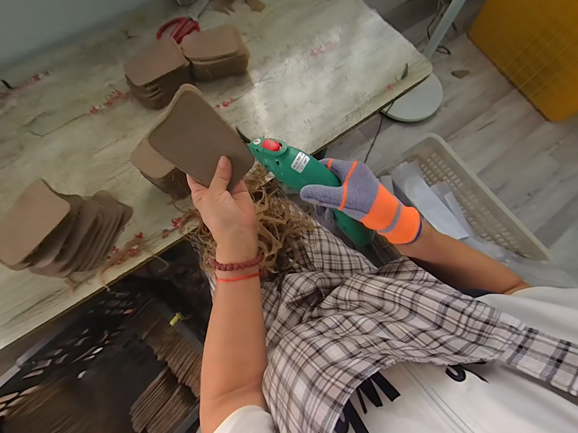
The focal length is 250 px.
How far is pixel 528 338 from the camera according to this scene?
0.186 metres

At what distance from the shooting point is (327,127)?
54.9 centimetres

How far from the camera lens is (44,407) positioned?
1.843ft

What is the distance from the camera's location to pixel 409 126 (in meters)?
1.168

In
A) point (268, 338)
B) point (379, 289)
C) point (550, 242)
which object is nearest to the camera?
point (379, 289)

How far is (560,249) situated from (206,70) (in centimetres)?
143.9

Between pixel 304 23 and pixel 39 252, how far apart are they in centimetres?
74.8

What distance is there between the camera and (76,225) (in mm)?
406

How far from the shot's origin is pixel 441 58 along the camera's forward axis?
1.259 m

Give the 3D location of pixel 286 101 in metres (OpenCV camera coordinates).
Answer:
(-0.006, -0.266, 0.573)

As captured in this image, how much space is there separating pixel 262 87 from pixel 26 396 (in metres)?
0.889

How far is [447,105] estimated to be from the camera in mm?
1193

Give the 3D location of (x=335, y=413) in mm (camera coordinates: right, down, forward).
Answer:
(28, 118, 149)

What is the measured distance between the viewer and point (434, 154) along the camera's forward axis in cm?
85.0

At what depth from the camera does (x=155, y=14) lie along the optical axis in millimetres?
654

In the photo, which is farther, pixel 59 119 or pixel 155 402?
pixel 155 402

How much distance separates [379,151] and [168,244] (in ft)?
3.307

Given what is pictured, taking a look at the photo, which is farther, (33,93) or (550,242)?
(550,242)

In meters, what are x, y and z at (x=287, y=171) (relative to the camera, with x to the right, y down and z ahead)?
(-0.002, -0.055, 0.302)

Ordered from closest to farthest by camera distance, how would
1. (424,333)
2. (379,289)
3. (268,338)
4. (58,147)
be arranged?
(424,333), (379,289), (268,338), (58,147)

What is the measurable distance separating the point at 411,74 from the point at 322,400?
67.4 centimetres

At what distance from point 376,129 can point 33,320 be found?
4.146ft

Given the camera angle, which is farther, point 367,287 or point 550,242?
point 550,242
